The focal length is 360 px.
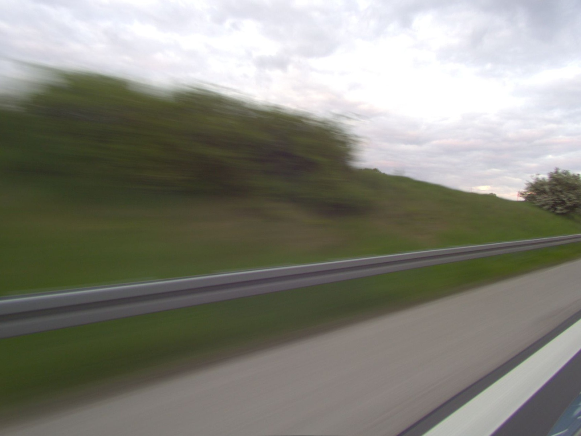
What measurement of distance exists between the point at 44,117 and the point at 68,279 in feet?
17.9

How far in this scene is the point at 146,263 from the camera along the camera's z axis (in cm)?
679

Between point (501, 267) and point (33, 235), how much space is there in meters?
9.97

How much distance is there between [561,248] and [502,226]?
606cm

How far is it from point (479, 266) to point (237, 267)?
576 centimetres

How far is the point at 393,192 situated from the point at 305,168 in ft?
21.2

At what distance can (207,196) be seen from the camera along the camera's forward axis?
1023cm

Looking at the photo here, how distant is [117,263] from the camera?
642cm

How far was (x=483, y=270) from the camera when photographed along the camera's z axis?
26.6 ft

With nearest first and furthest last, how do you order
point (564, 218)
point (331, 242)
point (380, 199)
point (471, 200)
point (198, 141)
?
point (331, 242) < point (198, 141) < point (380, 199) < point (471, 200) < point (564, 218)

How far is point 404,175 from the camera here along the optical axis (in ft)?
79.7

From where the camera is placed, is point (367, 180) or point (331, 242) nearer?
point (331, 242)

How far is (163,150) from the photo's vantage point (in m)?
10.1

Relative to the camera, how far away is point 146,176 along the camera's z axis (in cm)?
915

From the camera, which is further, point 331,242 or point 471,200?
point 471,200

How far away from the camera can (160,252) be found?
7.30m

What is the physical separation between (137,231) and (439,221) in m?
13.3

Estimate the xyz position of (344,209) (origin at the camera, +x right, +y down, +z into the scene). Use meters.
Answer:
(2.01, -0.29, 13.38)

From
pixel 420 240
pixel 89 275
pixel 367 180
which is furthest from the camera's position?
pixel 367 180

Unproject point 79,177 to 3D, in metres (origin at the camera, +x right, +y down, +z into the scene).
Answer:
(-4.77, -0.88, 8.33)

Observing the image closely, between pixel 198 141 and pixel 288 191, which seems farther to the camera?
pixel 288 191

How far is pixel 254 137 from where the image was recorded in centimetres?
1187

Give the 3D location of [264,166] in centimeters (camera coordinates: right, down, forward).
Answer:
(-88, -167, 1207)
